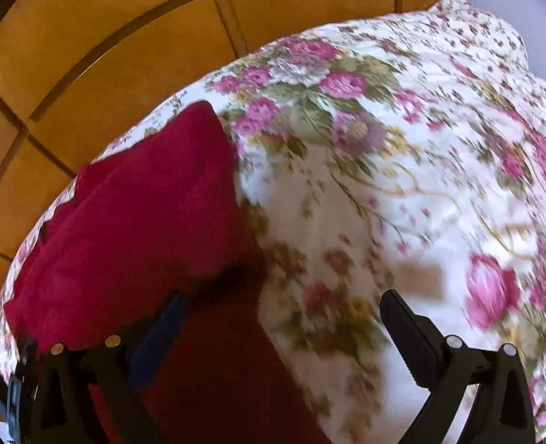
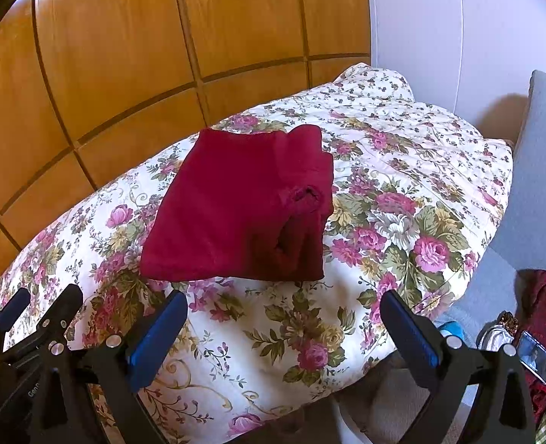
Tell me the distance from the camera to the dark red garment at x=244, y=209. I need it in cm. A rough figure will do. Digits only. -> 24
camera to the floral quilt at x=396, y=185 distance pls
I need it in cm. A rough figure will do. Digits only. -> 34
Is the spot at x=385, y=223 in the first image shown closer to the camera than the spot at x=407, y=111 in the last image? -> yes
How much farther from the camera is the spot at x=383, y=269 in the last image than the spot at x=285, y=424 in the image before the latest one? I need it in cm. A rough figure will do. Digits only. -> 15
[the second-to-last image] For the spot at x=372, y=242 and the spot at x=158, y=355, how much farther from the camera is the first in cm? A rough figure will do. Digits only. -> 7
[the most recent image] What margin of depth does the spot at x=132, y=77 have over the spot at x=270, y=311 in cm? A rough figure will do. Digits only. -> 20
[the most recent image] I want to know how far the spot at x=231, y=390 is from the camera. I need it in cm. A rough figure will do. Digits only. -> 19
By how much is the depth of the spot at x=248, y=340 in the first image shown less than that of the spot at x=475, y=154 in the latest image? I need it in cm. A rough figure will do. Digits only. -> 26
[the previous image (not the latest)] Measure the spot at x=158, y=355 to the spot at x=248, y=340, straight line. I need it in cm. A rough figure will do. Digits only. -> 7
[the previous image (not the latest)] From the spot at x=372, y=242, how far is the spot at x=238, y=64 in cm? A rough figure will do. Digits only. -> 29
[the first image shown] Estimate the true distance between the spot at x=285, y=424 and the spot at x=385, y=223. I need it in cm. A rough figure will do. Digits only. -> 15
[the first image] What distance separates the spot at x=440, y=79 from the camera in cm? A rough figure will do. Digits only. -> 21
